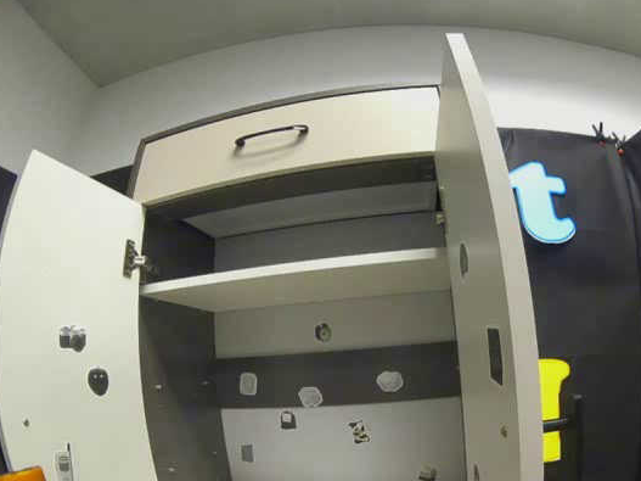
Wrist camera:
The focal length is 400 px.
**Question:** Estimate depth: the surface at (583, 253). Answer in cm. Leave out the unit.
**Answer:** 71.3

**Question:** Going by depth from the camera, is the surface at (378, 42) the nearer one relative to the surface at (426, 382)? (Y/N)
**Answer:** N

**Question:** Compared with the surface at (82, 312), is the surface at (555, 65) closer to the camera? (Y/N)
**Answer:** N

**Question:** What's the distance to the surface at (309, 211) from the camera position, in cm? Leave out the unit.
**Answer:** 55.1

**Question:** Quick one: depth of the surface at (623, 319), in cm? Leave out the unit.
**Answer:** 64.5

